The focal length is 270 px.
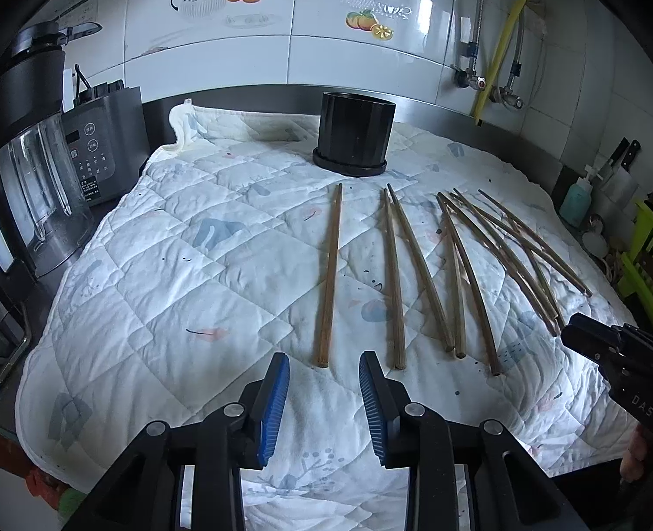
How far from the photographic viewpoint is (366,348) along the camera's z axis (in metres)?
0.157

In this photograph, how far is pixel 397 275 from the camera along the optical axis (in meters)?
0.206

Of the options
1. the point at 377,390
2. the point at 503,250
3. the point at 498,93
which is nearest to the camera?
the point at 377,390

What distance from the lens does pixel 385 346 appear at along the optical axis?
0.522 ft

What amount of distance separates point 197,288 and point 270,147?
328 millimetres

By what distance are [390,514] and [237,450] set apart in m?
0.107

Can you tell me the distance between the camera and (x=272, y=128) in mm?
448

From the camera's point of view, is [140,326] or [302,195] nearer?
[140,326]

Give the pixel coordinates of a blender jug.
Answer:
(29, 182)

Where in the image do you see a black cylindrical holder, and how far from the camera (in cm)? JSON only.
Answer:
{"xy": [354, 130], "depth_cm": 32.2}

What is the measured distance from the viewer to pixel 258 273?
0.196m

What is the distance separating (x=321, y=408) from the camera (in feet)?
0.417

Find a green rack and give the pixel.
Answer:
(645, 256)

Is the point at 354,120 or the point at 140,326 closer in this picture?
the point at 140,326

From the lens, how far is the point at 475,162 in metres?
0.514

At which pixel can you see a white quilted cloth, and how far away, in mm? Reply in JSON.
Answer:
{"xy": [172, 256], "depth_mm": 200}

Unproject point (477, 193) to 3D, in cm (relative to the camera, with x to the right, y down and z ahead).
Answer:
(25.6, -12.8, 39.1)

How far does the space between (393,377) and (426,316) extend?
0.058 metres

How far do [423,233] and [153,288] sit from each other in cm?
25.5

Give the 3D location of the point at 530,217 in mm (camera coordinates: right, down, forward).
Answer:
(357, -93, 363)

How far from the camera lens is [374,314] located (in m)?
0.178
